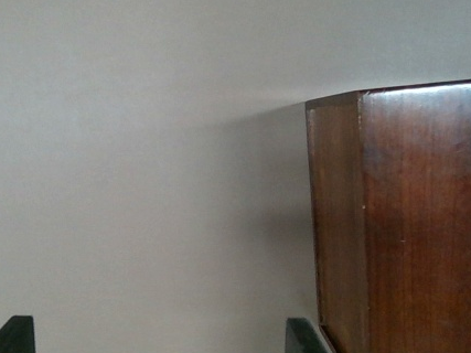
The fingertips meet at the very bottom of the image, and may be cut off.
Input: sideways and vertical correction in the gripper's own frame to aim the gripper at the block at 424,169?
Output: 24.0 centimeters to the right / 5.0 centimeters up
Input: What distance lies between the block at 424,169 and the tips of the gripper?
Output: 35.3 centimeters
